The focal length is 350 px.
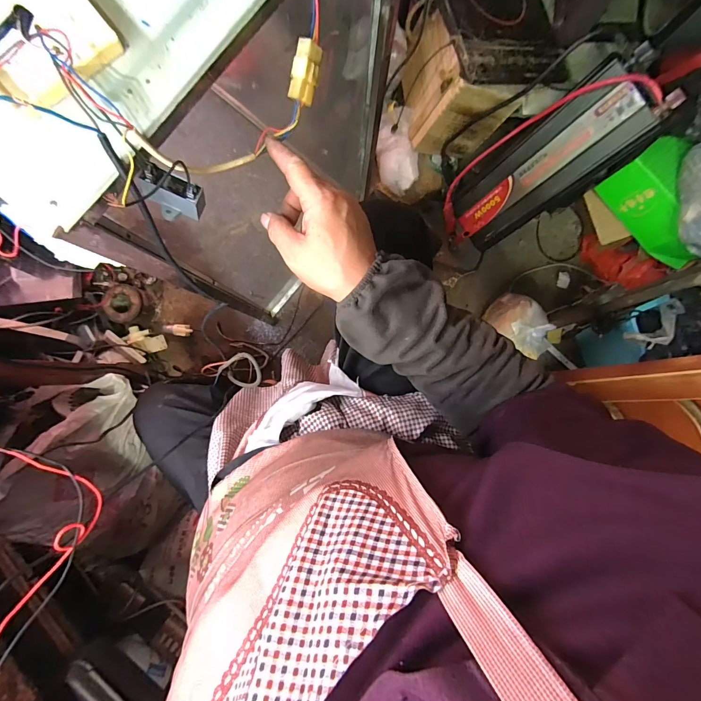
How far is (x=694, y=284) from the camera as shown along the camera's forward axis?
0.726 m

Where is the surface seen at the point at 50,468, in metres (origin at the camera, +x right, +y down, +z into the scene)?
(-0.346, 0.136, 0.406)

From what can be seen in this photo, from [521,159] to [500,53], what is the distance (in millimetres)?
221

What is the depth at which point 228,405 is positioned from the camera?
0.644 m

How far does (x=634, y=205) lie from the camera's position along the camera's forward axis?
2.840 feet

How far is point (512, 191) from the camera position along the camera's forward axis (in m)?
0.902

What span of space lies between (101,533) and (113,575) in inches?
9.37

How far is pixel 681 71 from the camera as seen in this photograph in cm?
77.1

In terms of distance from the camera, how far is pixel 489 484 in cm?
20.2

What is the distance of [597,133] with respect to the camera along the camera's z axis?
0.749 meters

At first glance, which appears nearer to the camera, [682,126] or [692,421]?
[692,421]

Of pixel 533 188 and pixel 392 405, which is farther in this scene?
pixel 533 188

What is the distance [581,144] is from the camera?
30.39 inches

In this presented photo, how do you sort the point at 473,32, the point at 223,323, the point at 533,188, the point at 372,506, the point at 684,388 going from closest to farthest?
the point at 372,506 < the point at 684,388 < the point at 473,32 < the point at 533,188 < the point at 223,323

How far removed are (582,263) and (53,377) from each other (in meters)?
1.439

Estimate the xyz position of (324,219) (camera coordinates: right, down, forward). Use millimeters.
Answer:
(-22, -113, 306)

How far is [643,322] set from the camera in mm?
875

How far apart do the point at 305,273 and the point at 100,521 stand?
2.645ft

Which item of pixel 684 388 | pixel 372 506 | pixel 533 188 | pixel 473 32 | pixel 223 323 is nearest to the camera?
pixel 372 506

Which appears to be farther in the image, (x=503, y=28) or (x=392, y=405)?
(x=503, y=28)

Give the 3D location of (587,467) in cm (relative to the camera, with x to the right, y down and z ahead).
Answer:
(13.4, 6.6, 20.0)

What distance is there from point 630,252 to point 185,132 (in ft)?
4.542

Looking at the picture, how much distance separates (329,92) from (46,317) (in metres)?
0.984
